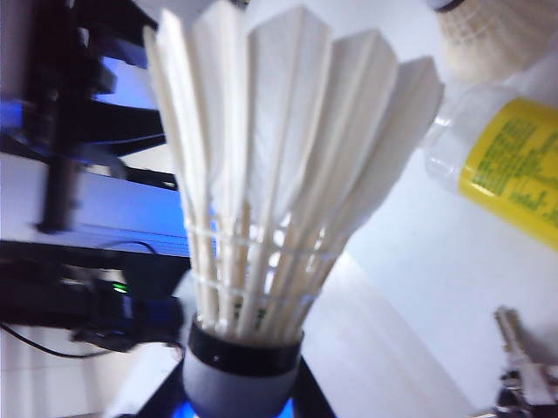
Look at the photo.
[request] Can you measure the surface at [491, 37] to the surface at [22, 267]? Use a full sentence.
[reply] A straight line from the surface at [491, 37] to the surface at [22, 267] would be 52.3 centimetres long.
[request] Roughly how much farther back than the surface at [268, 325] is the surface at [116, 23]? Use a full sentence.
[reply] Along the optical axis, the surface at [116, 23] is offset behind the surface at [268, 325] by 11.6 centimetres.
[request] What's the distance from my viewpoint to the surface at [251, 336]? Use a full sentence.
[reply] Measured from the camera, the surface at [251, 336] is 8.1 centimetres away.
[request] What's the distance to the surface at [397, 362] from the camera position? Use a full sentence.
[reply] In this image, the depth of the surface at [397, 362] is roughly 33.4 centimetres.
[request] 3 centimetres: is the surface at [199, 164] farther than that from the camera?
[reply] yes
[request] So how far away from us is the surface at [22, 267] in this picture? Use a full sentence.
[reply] Looking through the camera, the surface at [22, 267] is about 47.3 centimetres away.
